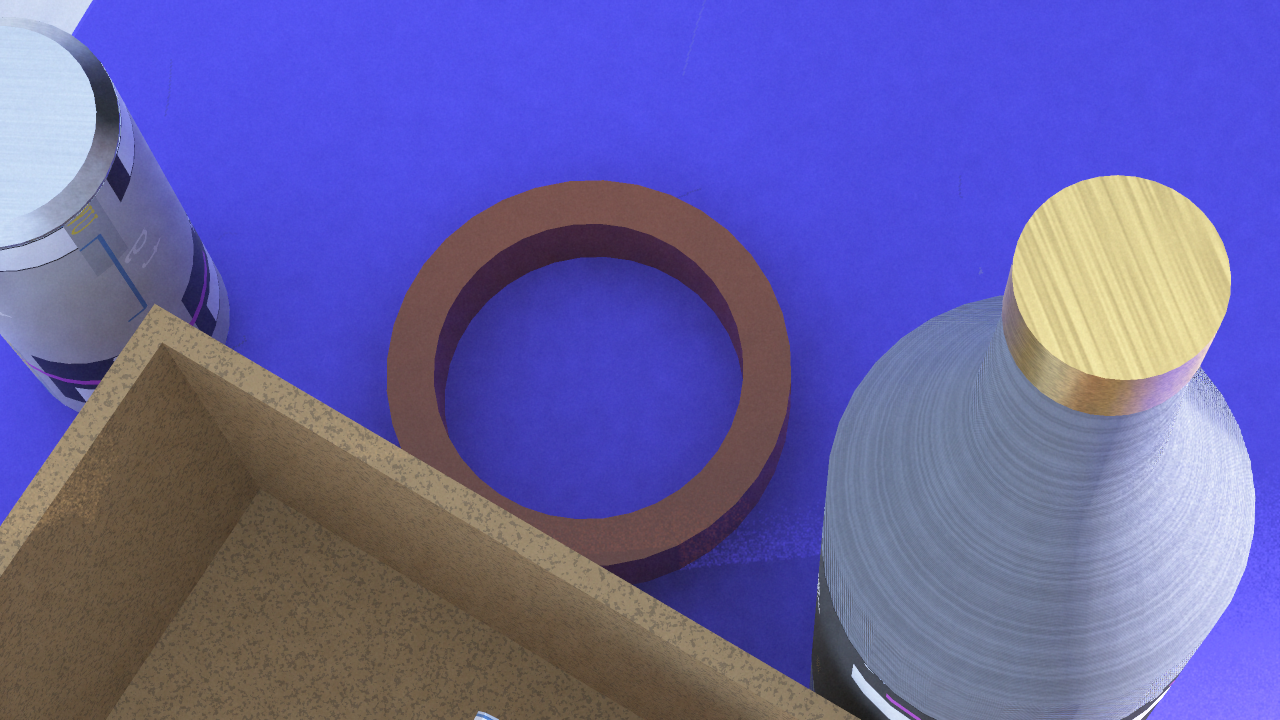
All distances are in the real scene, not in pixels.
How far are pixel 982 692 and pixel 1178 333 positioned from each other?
0.119m

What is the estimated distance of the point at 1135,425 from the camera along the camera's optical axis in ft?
1.295

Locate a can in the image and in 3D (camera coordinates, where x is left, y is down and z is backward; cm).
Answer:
[85,219], at (11.7, -3.0, -57.4)

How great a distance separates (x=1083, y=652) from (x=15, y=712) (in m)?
0.260

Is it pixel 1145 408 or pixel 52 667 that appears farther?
pixel 52 667

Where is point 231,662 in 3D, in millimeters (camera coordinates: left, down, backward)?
(100, 74, -668)

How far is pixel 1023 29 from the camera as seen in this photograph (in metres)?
0.714

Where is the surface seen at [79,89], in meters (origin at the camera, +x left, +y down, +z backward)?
(0.118, -0.057, -0.573)

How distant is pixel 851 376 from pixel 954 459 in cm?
24.6

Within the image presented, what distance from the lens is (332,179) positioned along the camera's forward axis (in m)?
0.709

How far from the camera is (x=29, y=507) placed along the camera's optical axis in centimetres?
56.0

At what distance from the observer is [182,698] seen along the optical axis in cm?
66.5

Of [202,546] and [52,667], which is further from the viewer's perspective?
[202,546]

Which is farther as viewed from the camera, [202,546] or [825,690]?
[202,546]

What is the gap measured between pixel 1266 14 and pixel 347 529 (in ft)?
0.902

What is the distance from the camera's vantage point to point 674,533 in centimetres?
65.1

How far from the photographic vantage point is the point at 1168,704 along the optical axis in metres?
0.658

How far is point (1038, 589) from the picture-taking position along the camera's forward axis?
447 mm
